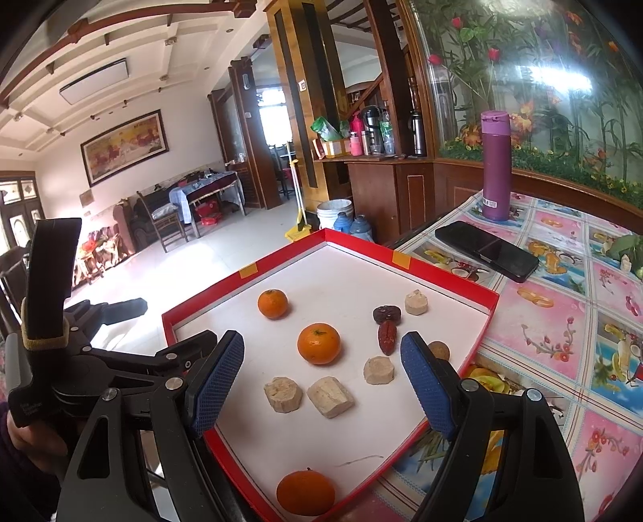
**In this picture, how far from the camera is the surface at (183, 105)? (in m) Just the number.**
3.506

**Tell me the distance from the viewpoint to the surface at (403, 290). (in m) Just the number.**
0.266

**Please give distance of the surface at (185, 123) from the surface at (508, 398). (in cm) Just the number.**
534.2

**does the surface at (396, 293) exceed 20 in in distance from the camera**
no

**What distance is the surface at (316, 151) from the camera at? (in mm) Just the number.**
1911

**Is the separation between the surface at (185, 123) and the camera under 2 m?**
no

